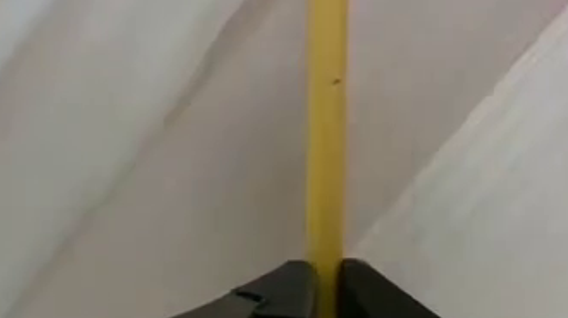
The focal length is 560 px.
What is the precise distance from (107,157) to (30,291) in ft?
0.111

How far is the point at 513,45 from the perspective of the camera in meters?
0.120

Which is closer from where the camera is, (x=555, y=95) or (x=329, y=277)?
(x=329, y=277)

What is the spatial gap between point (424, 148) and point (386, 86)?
1.5 centimetres

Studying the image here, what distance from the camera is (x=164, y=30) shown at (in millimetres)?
116

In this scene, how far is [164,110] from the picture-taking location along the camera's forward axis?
4.58 inches

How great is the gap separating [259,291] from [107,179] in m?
0.047

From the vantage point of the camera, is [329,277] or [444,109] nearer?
[329,277]

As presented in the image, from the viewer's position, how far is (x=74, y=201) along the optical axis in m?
0.116

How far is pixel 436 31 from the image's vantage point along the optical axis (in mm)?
119

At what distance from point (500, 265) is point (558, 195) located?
19 mm

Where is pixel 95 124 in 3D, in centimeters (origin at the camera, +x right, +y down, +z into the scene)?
(-4.0, -0.7, 11.6)

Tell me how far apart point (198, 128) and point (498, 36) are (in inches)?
2.56

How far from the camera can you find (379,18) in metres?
0.118

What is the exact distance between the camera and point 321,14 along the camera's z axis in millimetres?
117

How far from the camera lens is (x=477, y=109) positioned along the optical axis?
120 millimetres

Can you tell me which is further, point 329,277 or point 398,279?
point 398,279

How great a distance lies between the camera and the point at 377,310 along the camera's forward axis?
8.2 cm

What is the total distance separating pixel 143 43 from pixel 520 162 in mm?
83

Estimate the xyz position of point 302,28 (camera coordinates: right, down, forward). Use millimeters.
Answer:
(3, -27, 117)

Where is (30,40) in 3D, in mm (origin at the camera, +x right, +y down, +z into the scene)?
(-53, -25, 115)
